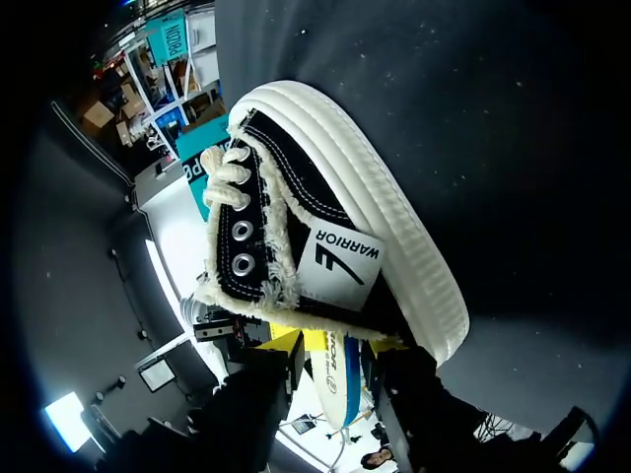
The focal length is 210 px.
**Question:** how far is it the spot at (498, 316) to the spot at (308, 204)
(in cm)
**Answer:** 11.2cm

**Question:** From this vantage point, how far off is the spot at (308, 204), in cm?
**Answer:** 9.8cm

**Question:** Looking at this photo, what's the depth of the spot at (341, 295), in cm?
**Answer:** 9.1cm

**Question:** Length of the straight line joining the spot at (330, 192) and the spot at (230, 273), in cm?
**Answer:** 6.1cm

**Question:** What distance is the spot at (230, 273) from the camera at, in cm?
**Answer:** 8.8cm

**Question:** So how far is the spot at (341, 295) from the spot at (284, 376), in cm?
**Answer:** 4.3cm

